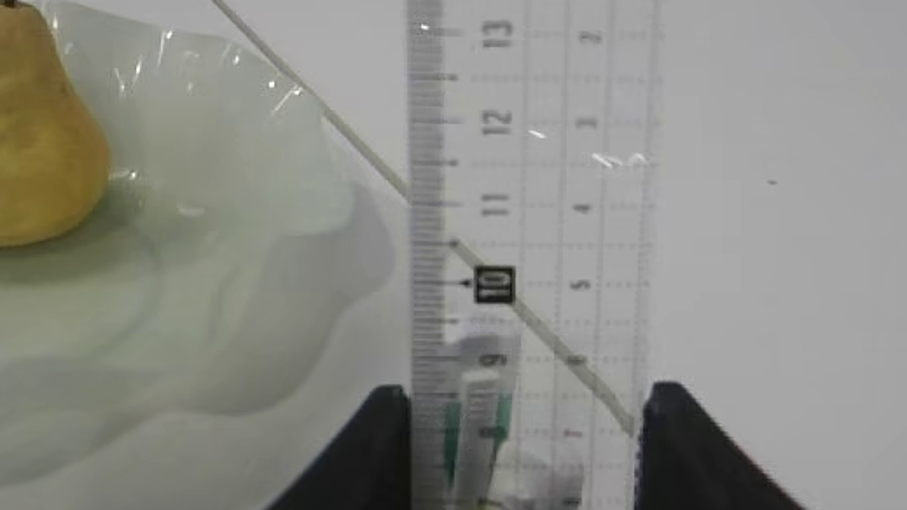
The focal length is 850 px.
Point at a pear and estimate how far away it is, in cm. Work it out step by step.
Position in the image: (28, 126)
Edge pixels: (39, 11), (39, 241)
Size in pixels = 241 − 11 = 230 px
Real size ≈ 7.9 cm
Depth = focal length × real size / size in pixels = 850 × 7.9 / 230 = 29.2 cm
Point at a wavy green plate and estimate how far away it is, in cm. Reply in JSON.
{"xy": [231, 194], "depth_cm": 34.0}
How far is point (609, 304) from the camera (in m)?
0.103
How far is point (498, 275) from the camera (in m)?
0.101
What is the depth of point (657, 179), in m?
0.427
